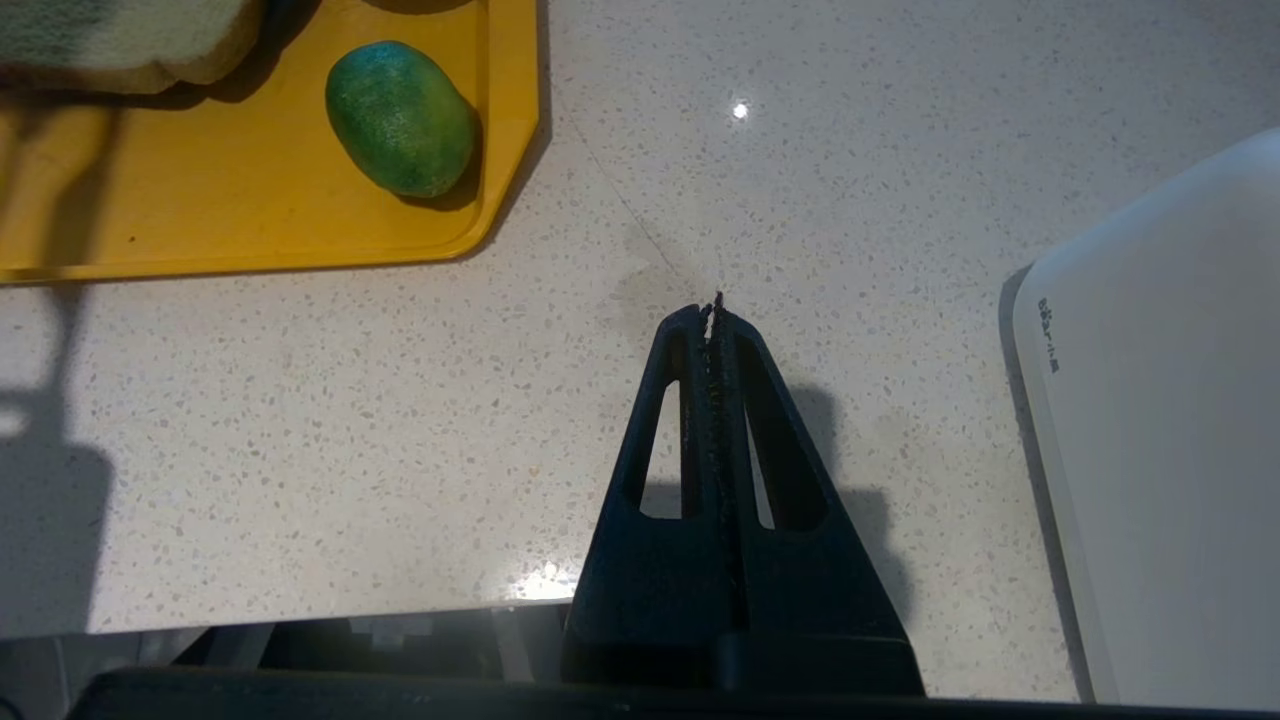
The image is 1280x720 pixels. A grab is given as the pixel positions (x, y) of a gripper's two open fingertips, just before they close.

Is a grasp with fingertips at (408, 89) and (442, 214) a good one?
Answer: No

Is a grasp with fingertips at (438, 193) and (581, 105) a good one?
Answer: No

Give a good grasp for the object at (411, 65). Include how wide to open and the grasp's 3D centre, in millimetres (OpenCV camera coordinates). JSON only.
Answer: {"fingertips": [[330, 169], [485, 95]], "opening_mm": 83, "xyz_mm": [-115, -114, 311]}

